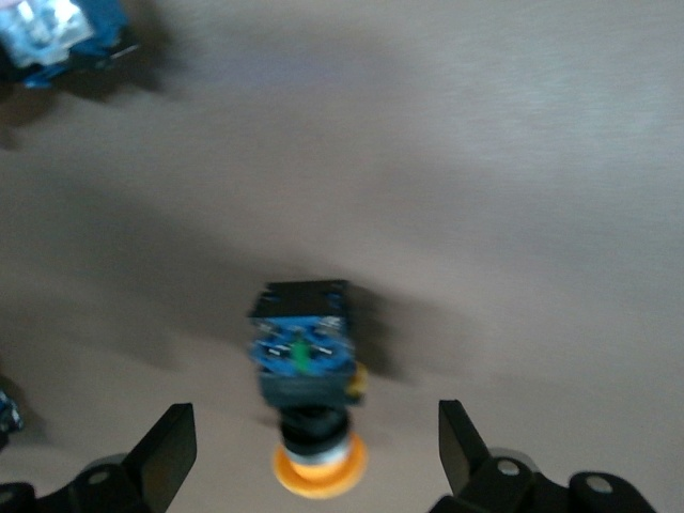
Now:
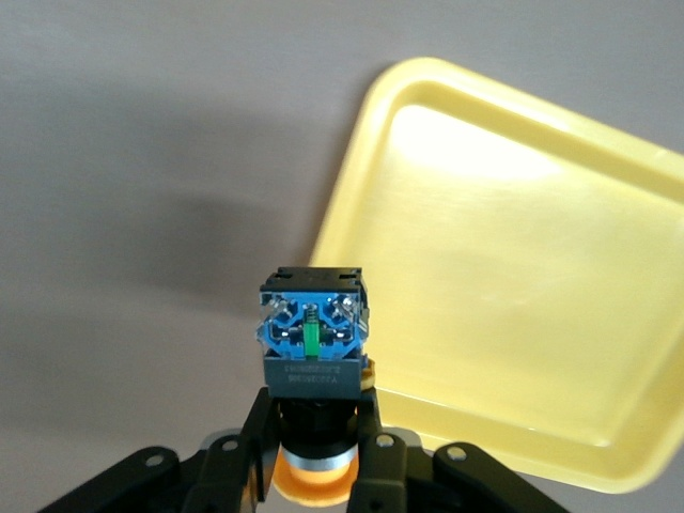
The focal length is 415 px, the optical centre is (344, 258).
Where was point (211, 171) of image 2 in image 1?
out of view
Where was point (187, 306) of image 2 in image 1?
[645, 379]
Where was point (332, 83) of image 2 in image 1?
out of view
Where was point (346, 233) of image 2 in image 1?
out of view
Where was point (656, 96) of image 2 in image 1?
out of view
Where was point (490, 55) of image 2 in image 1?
out of view
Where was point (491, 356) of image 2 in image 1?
out of view
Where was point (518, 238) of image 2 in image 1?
out of view
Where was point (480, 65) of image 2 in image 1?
out of view
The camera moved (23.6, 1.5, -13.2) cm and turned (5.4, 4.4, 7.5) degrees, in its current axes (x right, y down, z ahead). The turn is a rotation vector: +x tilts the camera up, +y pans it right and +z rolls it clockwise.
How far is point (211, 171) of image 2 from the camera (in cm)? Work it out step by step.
In image 1: out of view, so can't triangulate
Depth ≈ 27.9 cm
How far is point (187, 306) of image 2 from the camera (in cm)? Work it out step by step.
In image 1: (645, 379)
Lens distortion: small
With the camera's turn undone = (645, 379) rotated by (-5.4, -4.4, -7.5) degrees = (621, 377)
Parallax in x = 621 - 187 = 434 px
Pixels from centre = 621 - 344 = 277 px
Depth = (focal length × move right - pixels from centre × move ahead) / parallax = (415 × 23.6 - 277 × (-13.2)) / 434 = (9794 - (-3656.4)) / 434 = 13450.4 / 434 = 31.0 cm
